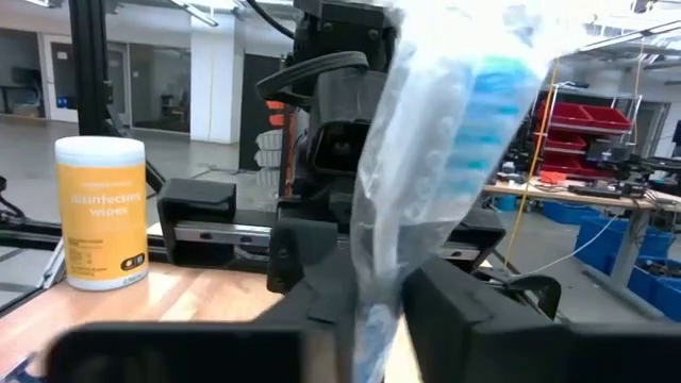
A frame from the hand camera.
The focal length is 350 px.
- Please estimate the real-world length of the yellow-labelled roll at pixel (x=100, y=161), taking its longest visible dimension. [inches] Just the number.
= 8.7
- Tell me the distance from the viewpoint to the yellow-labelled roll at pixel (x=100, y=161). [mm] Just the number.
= 458
